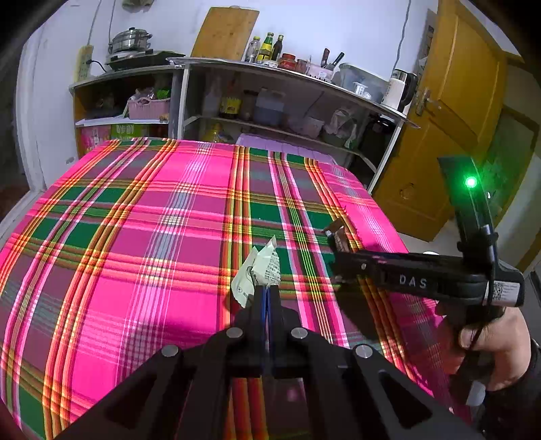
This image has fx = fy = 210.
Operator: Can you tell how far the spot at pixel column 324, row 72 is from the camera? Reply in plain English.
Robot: The depth of the spot at pixel column 324, row 72 is 34.7 inches.
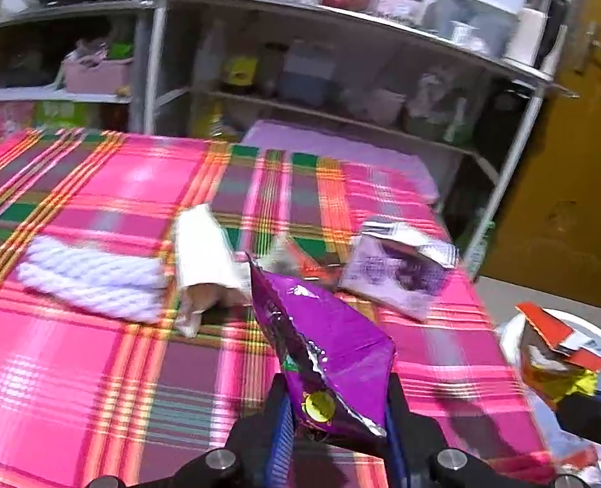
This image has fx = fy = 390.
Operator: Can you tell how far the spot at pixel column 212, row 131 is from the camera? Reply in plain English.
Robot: The depth of the spot at pixel column 212, row 131 is 51.9 inches.
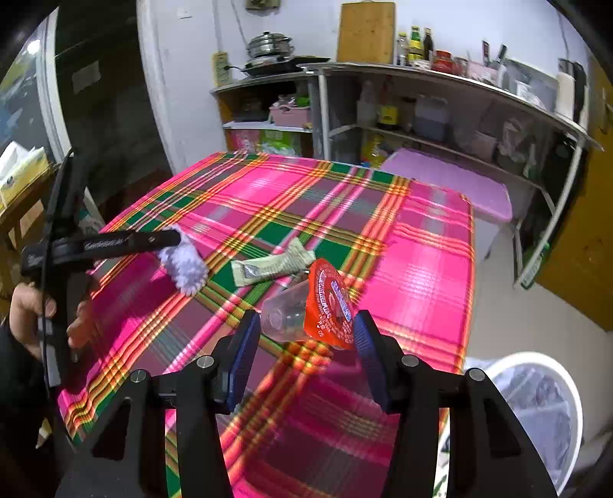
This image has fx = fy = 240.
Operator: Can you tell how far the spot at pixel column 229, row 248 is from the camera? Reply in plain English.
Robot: The depth of the spot at pixel column 229, row 248 is 10.4 inches.
